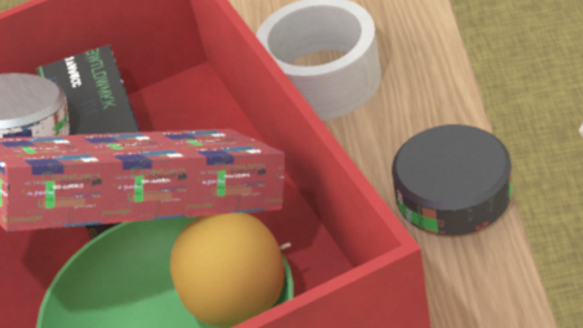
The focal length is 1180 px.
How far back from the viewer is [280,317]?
25.96 inches

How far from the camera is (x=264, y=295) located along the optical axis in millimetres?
754

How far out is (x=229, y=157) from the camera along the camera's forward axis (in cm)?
75.8

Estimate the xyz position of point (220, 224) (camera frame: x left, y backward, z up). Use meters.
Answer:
(0.045, -0.756, -0.038)

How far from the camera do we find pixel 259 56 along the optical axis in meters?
0.821

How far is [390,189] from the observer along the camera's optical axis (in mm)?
877

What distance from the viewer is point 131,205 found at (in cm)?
73.3

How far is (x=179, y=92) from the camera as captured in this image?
98.9 cm

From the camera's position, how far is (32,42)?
927 millimetres

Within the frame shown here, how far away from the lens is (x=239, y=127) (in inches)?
37.31
